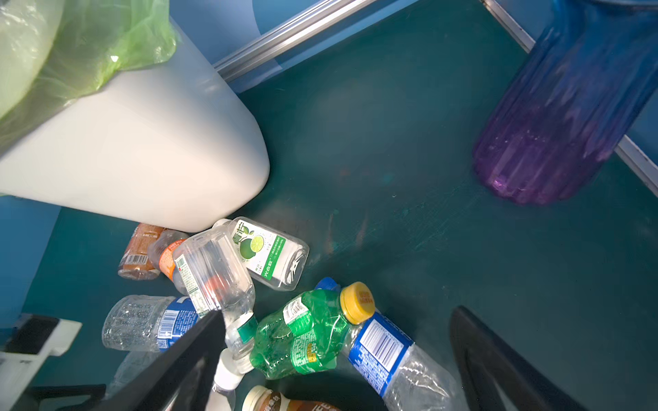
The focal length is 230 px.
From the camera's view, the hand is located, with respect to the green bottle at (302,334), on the right.
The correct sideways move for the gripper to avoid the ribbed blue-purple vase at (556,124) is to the left.
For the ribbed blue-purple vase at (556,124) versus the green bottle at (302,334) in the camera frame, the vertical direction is up.
